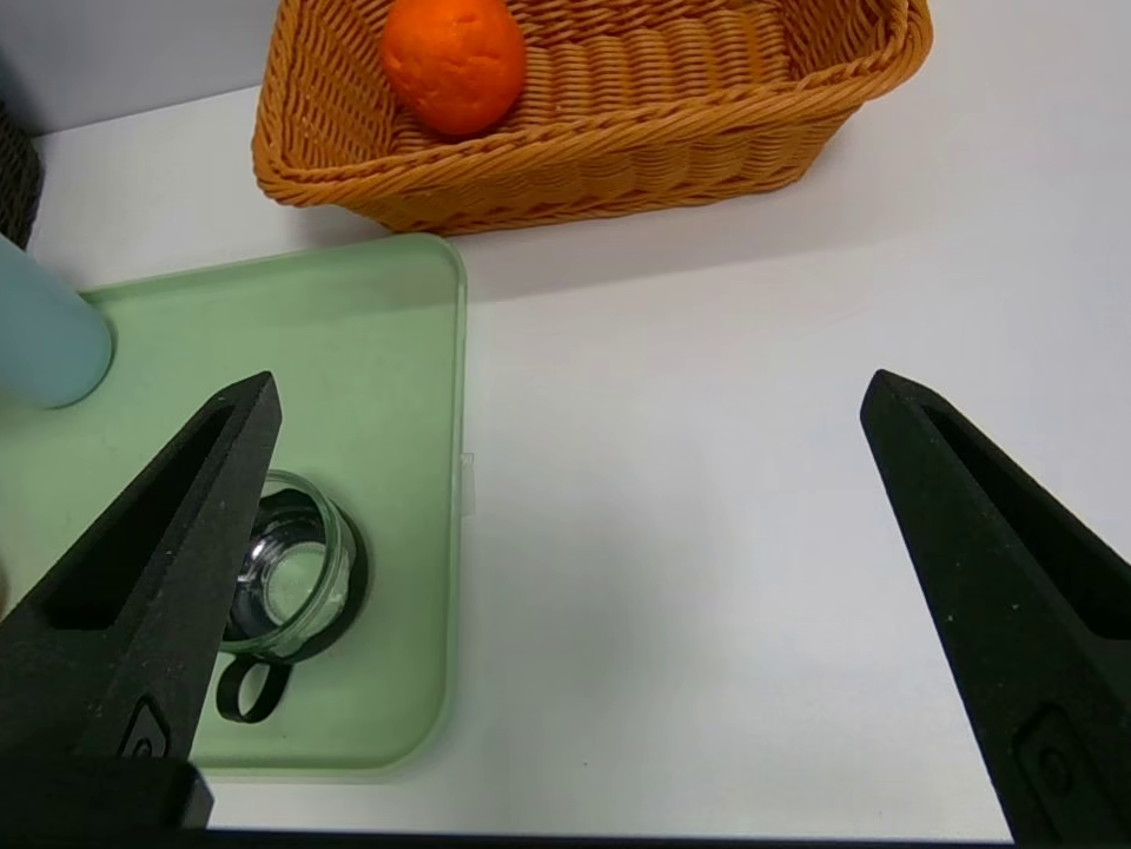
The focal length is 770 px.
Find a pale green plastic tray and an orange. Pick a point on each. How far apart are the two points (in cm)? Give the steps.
Pale green plastic tray: pixel (341, 316), depth: about 41.4 cm
Orange: pixel (451, 39), depth: about 36.9 cm
Offset across the image: about 14.2 cm
Depth offset = 41.4 - 36.9 = 4.5 cm
Distance = sqrt(offset across the image^2 + depth offset^2) = sqrt(14.2^2 + 4.5^2) = 14.9 cm
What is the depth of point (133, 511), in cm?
9.2
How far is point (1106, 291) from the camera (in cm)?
33.0
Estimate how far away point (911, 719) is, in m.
0.274
